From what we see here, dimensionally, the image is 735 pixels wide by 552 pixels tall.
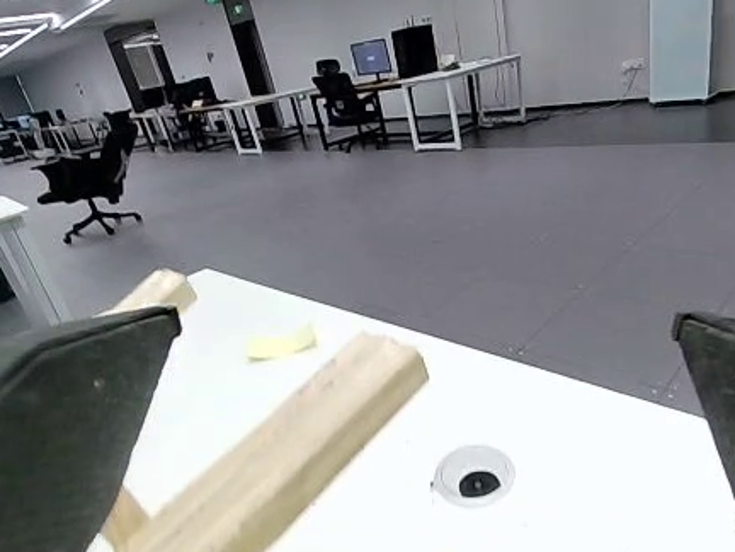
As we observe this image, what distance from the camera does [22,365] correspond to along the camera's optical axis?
6.7cm

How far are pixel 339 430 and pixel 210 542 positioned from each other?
1.66 inches

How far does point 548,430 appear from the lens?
0.391 m

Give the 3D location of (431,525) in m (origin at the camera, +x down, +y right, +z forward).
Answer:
(0.169, 0.043, 0.342)

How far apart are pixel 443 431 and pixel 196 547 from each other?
0.309m

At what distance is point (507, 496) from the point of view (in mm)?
346

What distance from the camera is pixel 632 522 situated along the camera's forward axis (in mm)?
303

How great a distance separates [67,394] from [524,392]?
1.361ft

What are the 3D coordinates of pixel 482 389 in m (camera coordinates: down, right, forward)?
(0.103, 0.104, 0.458)

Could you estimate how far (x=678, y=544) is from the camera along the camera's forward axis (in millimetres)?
282

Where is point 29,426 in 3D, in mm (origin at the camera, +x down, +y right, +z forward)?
(18, -40, 66)

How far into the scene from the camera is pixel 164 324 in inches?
3.87

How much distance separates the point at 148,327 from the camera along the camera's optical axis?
9.4cm

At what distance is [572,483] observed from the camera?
1.116 feet

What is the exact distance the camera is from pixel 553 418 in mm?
401
